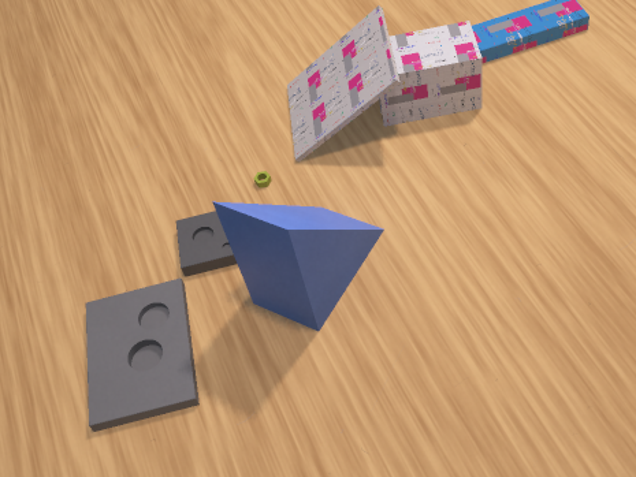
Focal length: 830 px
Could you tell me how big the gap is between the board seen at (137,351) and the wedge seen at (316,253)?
6.5 cm.
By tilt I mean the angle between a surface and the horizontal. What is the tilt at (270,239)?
90 degrees.
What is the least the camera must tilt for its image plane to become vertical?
51 degrees.
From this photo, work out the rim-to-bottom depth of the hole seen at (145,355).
1.1 cm.
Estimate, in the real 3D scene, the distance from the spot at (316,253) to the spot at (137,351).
21.2 cm.
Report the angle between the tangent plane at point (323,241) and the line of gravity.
0 degrees.
